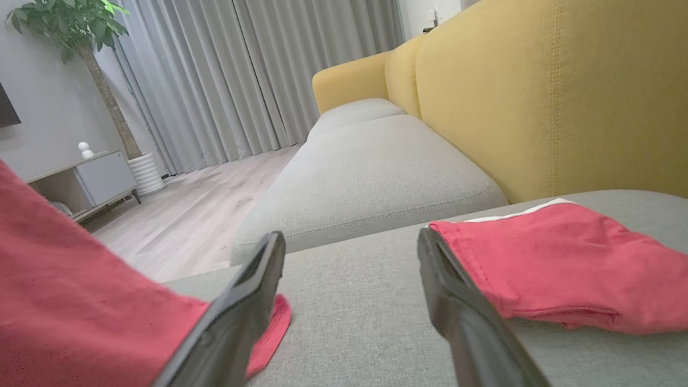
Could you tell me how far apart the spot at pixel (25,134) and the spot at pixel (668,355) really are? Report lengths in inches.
131.1 in
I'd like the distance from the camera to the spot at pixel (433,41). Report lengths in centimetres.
117.2 cm
